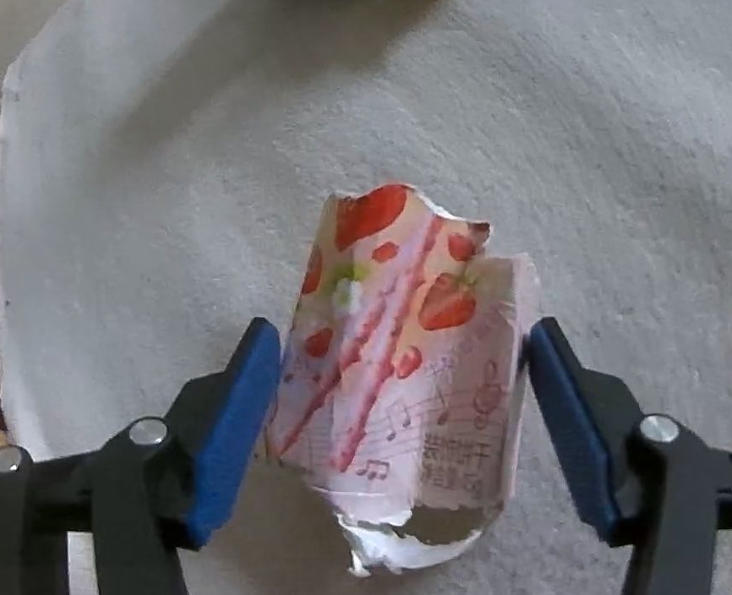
[request] Tell me the distance from the viewpoint to the torn pink strawberry wrapper at x=400, y=343.
[reply] 113 millimeters
[request] Guess how far point x=392, y=585 is from the lens.
[reply] 132 millimeters
[request] Depth to the white-covered table at x=704, y=47, please.
[reply] 122 millimeters
